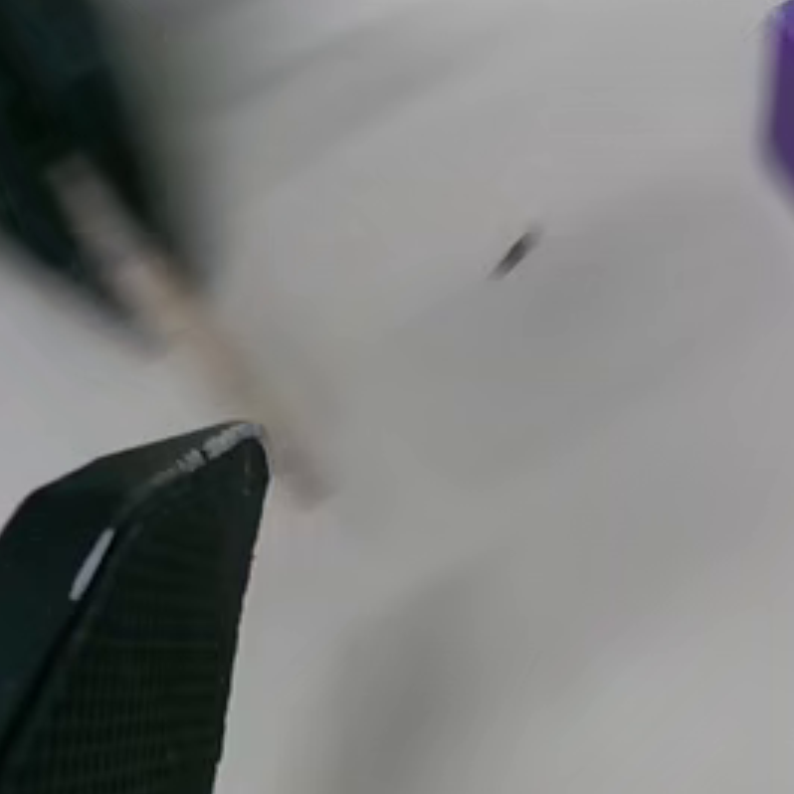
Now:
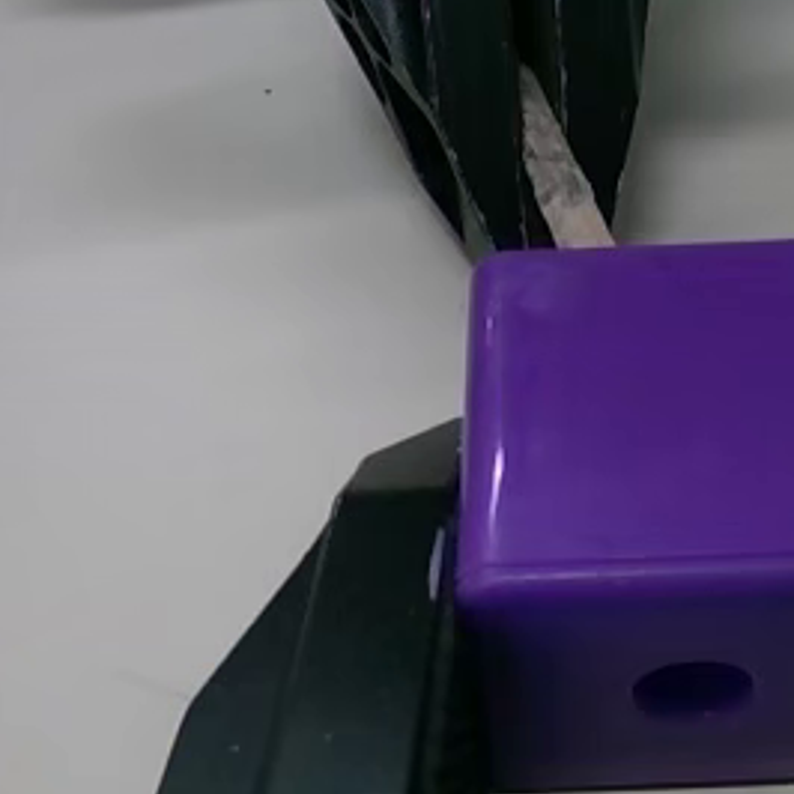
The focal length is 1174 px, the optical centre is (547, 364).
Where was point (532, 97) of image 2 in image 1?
moved
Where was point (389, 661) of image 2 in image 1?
on the gripper
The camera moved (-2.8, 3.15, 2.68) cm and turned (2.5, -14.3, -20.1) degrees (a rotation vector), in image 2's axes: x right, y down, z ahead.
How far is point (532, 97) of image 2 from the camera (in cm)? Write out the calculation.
In image 1: it moved, so can't triangulate
Depth by eye ~ 10.6 cm
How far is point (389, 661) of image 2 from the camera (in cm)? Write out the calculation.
In image 1: it moves with the camera, so can't triangulate
Depth by eye ~ 6.3 cm
